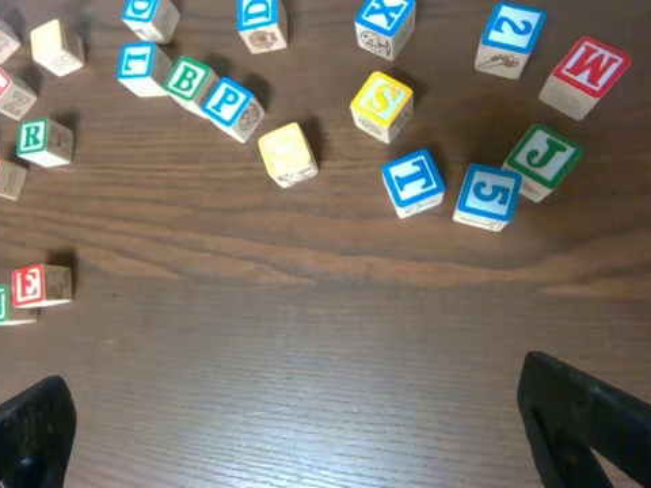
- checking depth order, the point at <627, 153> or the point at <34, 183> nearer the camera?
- The point at <627, 153>.
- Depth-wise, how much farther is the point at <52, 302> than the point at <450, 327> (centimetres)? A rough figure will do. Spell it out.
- Five centimetres.
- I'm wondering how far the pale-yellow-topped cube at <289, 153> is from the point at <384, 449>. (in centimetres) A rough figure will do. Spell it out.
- Twenty centimetres.
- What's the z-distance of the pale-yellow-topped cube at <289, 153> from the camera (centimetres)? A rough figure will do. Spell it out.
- Twenty-nine centimetres.
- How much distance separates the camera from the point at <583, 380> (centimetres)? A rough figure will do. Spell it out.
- Eight centimetres.
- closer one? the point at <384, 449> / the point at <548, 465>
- The point at <548, 465>.
